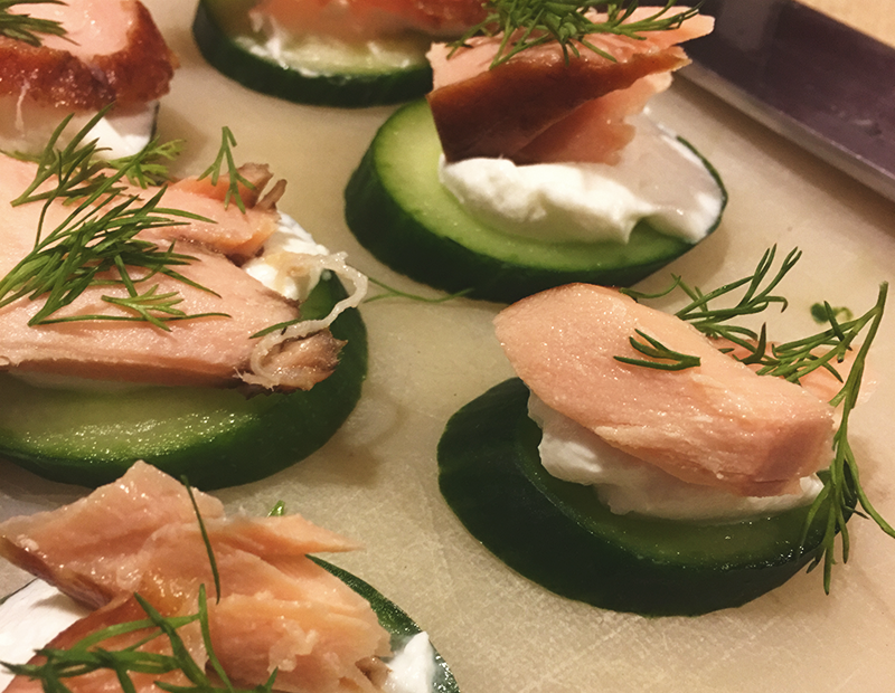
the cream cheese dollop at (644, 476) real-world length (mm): 31
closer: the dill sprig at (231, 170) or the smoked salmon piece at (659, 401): smoked salmon piece
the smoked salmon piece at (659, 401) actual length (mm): 39
